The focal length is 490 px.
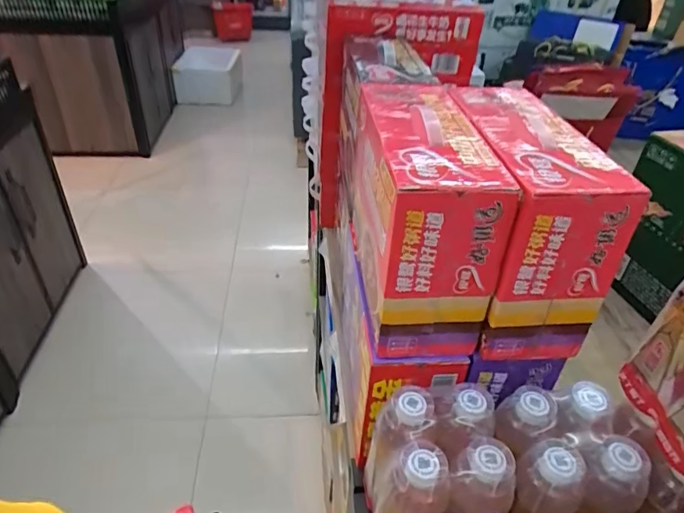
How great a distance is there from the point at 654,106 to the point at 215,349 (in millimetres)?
2332

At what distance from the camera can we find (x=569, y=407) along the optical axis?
0.539m

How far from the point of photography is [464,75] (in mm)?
937

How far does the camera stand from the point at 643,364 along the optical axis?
49.6 cm

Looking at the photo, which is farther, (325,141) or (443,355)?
(325,141)

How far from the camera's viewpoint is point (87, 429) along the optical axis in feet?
6.035

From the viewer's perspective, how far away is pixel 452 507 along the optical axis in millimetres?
458

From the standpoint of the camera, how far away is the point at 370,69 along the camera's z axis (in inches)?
27.39

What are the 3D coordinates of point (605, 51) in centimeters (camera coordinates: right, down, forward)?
(84.3, -65.6, 155.5)

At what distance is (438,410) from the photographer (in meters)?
0.519

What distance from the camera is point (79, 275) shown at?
8.444ft

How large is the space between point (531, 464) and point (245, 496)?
1.583 m

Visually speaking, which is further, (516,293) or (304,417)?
(304,417)

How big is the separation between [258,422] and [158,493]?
0.444 metres

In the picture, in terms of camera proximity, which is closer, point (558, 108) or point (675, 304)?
point (675, 304)

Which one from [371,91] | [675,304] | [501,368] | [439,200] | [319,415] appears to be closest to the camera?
[439,200]

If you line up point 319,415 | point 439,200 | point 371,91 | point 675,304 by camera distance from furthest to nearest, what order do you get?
point 319,415, point 371,91, point 675,304, point 439,200

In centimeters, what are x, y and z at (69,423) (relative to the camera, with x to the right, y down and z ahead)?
(-102.5, 62.9, 183.2)

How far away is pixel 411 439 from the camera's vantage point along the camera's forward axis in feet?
1.555

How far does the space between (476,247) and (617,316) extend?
24.62 inches

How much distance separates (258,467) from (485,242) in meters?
1.655

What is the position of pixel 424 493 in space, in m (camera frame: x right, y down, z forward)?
(0.075, 0.215, 0.441)

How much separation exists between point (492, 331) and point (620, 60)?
1.460 m
